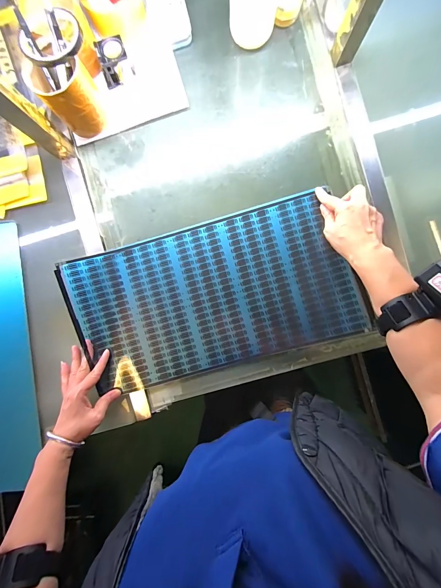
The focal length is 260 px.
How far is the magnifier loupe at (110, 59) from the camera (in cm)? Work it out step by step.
Edges: (105, 38), (120, 85)
True span ≈ 8.1 cm
Apparent span = √((120 − 105)² + (85 − 38)²) = 49 px
Distance from the camera = focal length × true span ÷ apparent span = 260 × 8.1 ÷ 49 = 43.0 cm
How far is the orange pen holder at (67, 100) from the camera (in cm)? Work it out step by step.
Edges: (24, 58), (99, 133)
True span ≈ 16.9 cm
Apparent span = √((99 − 24)² + (133 − 58)²) = 106 px
Distance from the camera = focal length × true span ÷ apparent span = 260 × 16.9 ÷ 106 = 41.5 cm
